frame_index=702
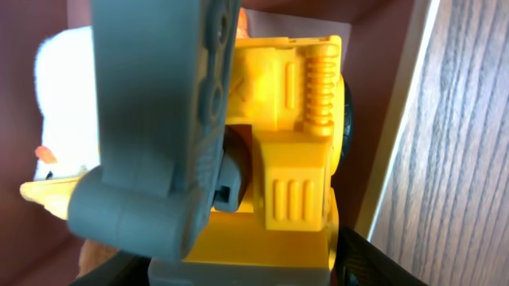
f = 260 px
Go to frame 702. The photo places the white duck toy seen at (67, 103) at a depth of 5in.
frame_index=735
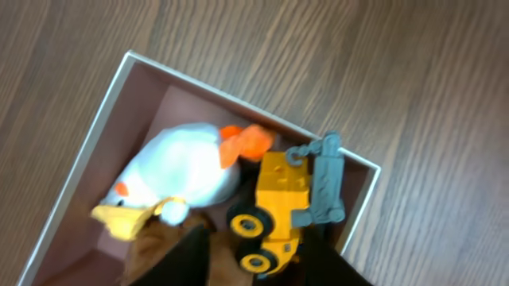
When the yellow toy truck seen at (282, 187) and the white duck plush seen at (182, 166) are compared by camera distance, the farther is the white duck plush.
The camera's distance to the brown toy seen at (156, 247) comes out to 8in.
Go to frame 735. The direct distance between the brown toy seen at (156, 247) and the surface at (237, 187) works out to 3in.
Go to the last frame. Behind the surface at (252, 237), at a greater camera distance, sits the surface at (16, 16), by 3in.
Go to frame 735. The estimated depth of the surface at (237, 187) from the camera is 9in.
